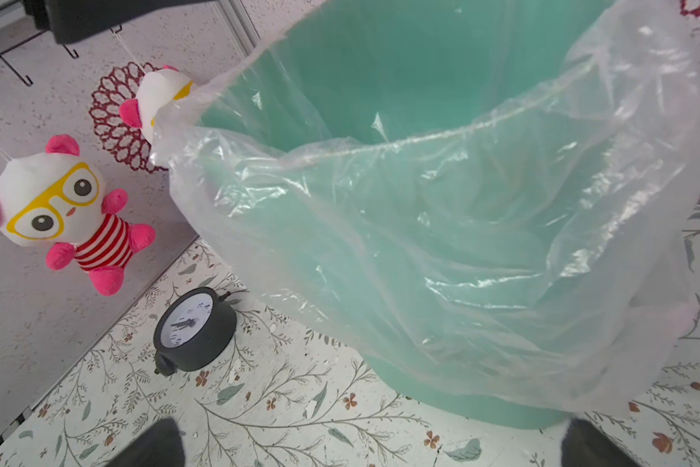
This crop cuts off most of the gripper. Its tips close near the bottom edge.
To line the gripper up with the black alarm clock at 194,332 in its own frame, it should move 211 mm to the left and 220 mm down.
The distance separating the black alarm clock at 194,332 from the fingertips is 418 mm.
